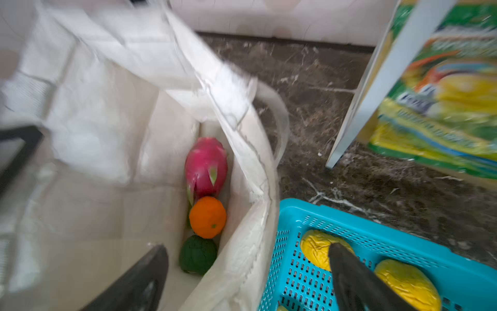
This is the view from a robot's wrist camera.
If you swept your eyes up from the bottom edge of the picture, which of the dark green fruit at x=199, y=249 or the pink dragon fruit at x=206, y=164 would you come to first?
The dark green fruit
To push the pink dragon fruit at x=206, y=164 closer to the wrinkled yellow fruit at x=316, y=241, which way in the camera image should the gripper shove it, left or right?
Right
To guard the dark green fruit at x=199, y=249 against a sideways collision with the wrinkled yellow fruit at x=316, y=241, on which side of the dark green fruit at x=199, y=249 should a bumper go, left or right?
Right
